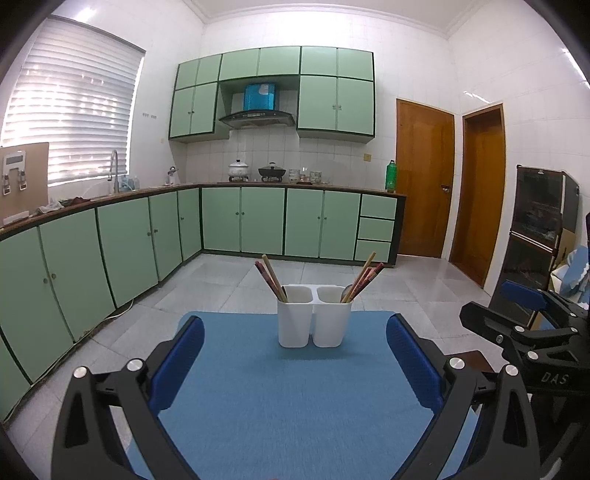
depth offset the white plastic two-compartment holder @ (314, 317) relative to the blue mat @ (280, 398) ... 0.13 m
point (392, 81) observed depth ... 2.06 m
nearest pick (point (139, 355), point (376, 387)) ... Point (376, 387)
